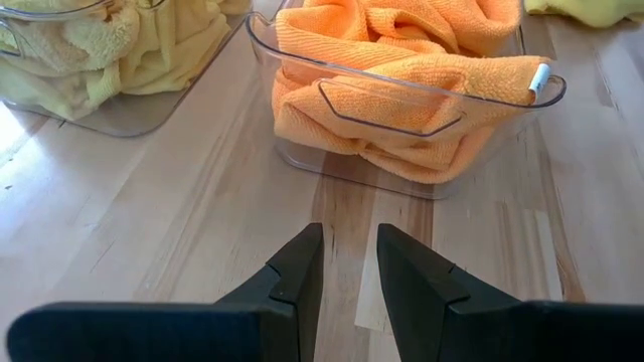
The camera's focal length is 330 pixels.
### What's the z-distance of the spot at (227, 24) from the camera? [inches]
13.4 inches

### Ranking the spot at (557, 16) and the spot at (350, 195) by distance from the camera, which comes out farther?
the spot at (557, 16)

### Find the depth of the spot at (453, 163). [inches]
7.3 inches

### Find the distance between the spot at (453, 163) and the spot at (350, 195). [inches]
3.2 inches

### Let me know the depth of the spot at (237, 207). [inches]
9.1 inches

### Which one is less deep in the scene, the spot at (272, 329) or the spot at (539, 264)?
the spot at (272, 329)

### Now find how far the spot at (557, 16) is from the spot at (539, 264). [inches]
14.4 inches

